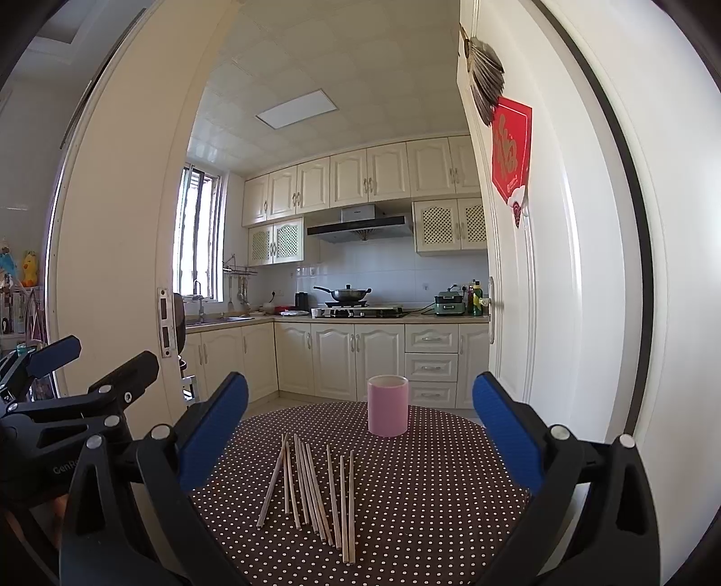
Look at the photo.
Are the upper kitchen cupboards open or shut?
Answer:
The upper kitchen cupboards are shut.
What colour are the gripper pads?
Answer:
The gripper pads are blue.
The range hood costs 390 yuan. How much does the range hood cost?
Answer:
The range hood costs 390 yuan.
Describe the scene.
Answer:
A round table with a dotted cloth stands in front of a kitchen, with a cup and several thin sticks on it. Behind it are pale cupboards, a stove with a pan, a range hood and a window. Dark gripper arms with blue pads reach in from the sides.
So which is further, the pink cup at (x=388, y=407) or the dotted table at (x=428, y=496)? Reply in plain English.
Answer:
The pink cup is more distant.
